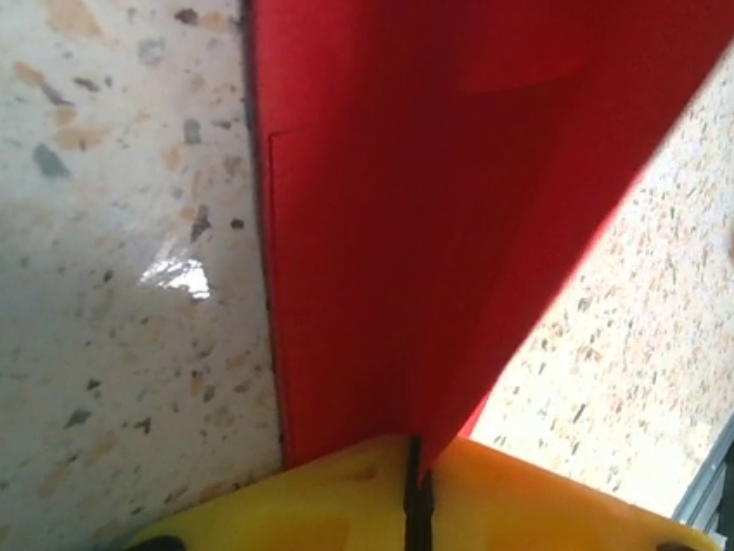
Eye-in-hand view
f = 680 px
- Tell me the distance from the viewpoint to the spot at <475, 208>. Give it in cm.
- It's about 9.4 centimeters away.
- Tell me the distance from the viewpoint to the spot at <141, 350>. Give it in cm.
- It's about 6.6 centimeters away.
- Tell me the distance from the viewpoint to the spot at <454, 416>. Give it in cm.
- It's about 9.9 centimeters away.
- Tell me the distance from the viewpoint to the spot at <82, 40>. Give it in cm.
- It's about 5.4 centimeters away.
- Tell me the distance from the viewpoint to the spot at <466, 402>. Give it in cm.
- It's about 10.0 centimeters away.
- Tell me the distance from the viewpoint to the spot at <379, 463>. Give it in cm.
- It's about 8.1 centimeters away.
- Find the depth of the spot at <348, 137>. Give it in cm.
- About 7.7 centimeters.
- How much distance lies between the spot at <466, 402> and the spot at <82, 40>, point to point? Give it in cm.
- Around 7.0 centimeters.
